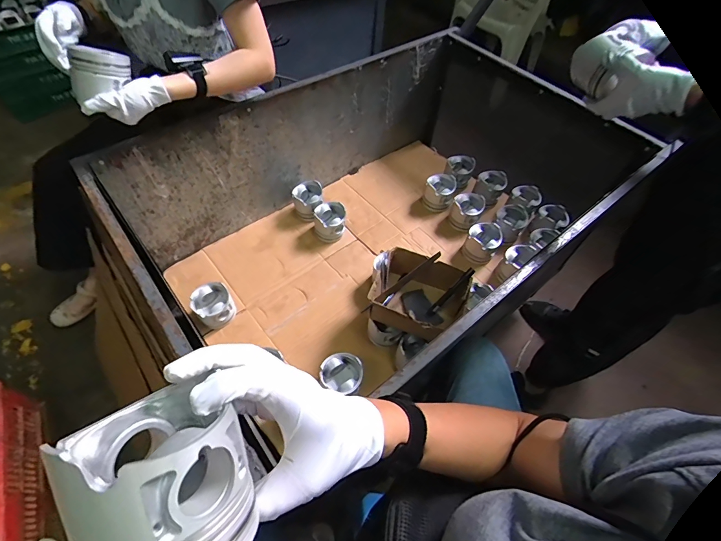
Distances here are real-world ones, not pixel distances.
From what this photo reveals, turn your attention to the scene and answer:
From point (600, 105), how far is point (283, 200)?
82.7cm

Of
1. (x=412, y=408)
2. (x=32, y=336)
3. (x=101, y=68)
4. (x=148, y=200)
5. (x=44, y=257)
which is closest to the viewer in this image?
(x=412, y=408)

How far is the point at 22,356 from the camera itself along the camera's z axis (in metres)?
1.16

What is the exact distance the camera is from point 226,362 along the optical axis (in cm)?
24.6

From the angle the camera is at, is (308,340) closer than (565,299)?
Yes

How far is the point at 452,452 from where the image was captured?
1.109 feet

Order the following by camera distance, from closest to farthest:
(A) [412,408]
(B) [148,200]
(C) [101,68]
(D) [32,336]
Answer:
(A) [412,408] → (C) [101,68] → (B) [148,200] → (D) [32,336]

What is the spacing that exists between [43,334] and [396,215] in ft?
3.96

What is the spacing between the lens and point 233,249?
3.493 ft

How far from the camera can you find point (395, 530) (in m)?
0.32

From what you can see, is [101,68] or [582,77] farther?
[582,77]

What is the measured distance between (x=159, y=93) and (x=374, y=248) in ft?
2.10

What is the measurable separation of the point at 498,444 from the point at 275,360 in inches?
9.41

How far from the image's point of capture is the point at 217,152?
893 mm

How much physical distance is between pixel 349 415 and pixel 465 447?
0.415 ft

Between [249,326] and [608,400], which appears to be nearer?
[249,326]

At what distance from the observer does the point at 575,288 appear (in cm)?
129.4

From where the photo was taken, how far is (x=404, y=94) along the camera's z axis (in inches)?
45.77

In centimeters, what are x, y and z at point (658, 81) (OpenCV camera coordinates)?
(46.7, -29.6, 57.8)

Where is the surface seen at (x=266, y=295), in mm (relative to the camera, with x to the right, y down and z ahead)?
(-253, 67, 990)

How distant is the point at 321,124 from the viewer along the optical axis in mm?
1043

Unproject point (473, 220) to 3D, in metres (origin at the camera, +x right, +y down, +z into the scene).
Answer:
(0.332, -0.147, 1.084)

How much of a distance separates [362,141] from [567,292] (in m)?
0.90
